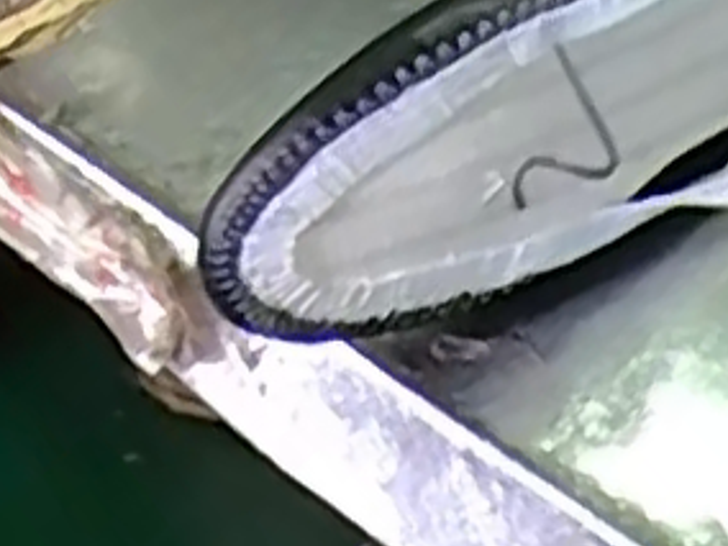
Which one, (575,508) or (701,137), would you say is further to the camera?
(701,137)

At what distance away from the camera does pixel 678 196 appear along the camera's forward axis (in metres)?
0.485

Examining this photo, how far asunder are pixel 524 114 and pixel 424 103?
3.2 centimetres

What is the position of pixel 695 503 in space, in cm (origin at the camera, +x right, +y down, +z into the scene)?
(9.2, 6.4, 41.2)

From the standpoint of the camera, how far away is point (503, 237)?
458 millimetres

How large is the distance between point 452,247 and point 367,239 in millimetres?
27

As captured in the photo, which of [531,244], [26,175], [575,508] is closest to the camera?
[575,508]

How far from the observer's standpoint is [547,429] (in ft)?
1.464

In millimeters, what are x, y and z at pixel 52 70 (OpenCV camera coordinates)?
(-135, -88, 652)

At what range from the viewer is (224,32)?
2.127 feet

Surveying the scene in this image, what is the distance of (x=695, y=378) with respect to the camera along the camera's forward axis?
44.9 cm

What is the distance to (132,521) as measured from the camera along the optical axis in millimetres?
1329

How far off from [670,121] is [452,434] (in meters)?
0.122

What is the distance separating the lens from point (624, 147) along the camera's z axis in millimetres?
469

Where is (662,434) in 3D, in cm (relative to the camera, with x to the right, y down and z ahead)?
(8.7, 4.7, 43.5)

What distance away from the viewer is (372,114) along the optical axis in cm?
42.9

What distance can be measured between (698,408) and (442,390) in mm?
79

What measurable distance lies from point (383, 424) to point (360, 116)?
0.328ft

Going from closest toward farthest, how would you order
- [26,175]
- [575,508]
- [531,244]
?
[575,508]
[531,244]
[26,175]

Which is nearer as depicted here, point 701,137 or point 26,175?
point 701,137

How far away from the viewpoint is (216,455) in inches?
53.63

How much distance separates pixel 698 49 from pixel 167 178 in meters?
0.213
